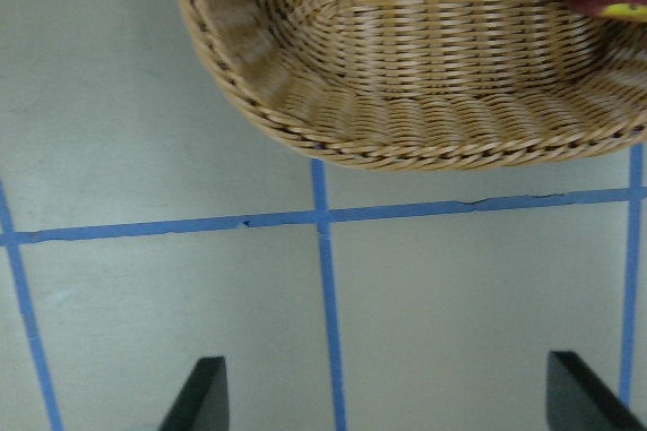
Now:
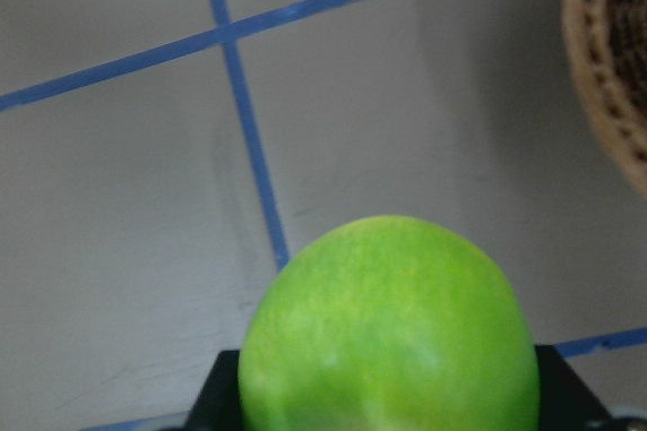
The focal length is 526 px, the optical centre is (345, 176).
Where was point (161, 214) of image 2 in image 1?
out of view
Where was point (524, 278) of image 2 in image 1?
[174, 164]
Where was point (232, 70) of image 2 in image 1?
out of view
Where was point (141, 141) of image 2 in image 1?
out of view
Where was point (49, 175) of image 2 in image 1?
out of view
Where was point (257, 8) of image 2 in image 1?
out of view
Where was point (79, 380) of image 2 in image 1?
out of view
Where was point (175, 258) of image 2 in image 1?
out of view
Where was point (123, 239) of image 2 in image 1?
out of view
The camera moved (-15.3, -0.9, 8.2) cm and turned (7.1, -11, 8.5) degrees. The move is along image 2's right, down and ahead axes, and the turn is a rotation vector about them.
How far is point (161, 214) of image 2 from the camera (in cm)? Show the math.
Match in image 1: out of view, so can't triangulate
Depth ≈ 34.2 cm
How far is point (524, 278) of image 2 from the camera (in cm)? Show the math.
Match in image 1: (174, 164)
Lens distortion: small
Without the rotation = (174, 164) rotated by (-7.1, 11, -8.5) degrees = (284, 246)
Disparity in x = 284 - 524 = -240 px
Pixels from centre = 284 - 345 = -61 px
Depth = (focal length * move right - pixels from centre * move ahead) / disparity = (526 * (-15.3) - (-61) * 8.2) / (-240) = (-8047.8 - (-500.2)) / (-240) = -7547.6 / (-240) = 31.4 cm
